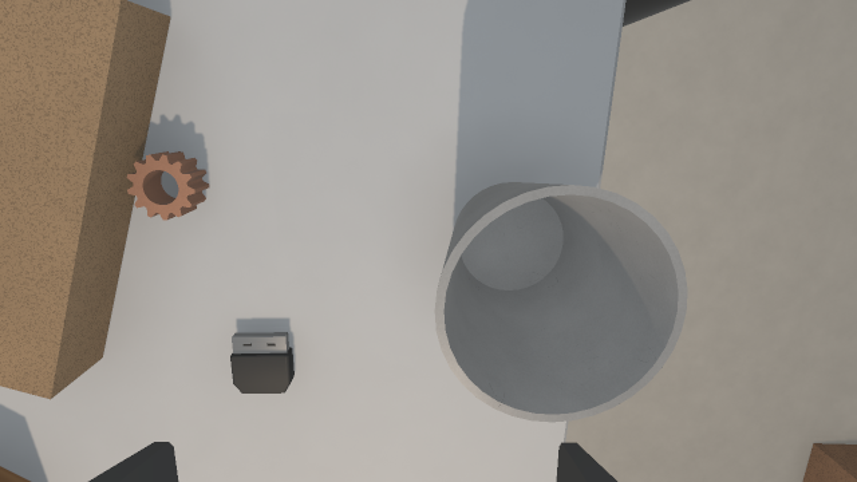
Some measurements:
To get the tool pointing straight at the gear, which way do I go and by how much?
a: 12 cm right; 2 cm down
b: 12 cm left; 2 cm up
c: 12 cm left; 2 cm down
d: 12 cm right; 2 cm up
b
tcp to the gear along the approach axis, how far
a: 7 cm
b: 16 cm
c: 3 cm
b
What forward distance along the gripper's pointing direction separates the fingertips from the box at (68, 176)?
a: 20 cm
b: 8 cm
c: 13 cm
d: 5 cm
c
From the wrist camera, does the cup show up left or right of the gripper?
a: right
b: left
a
